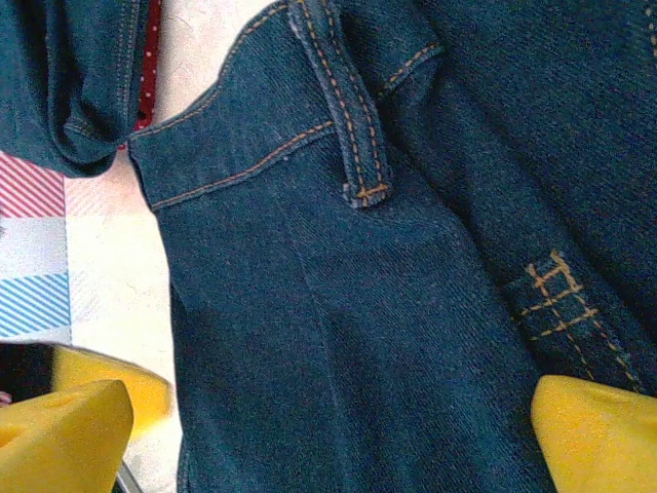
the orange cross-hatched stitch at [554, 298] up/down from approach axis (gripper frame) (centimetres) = 1.4 up
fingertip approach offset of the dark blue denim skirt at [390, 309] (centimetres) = 4.3
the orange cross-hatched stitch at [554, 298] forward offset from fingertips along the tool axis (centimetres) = 2.1
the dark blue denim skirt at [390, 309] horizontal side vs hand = right
